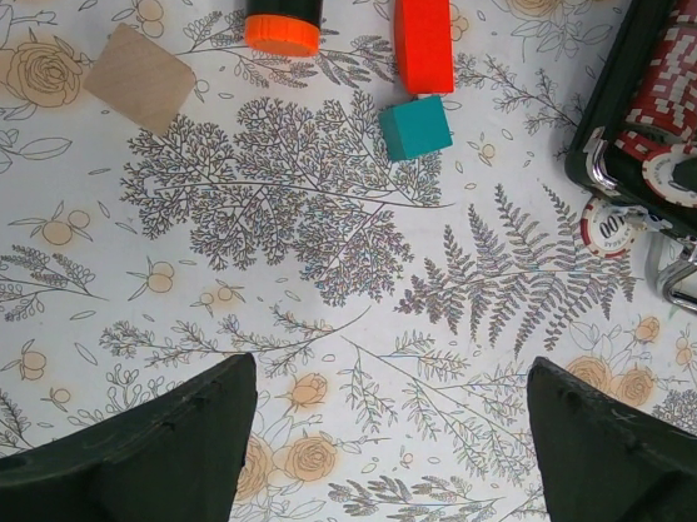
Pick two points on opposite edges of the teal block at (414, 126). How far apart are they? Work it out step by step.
True span ≈ 2.4 cm
Edge pixels: (408, 103), (422, 154)
Span in the image = √((422 − 408)² + (154 − 103)²) = 53 px
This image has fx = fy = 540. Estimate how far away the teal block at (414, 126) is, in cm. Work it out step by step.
Distance = focal length × true span ÷ span in the image = 540 × 2.4 ÷ 53 = 24.5 cm
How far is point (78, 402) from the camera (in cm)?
25.5
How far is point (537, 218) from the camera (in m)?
0.309
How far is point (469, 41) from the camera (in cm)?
27.9
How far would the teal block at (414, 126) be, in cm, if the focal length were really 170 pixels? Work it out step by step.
Distance = focal length × true span ÷ span in the image = 170 × 2.4 ÷ 53 = 7.7 cm
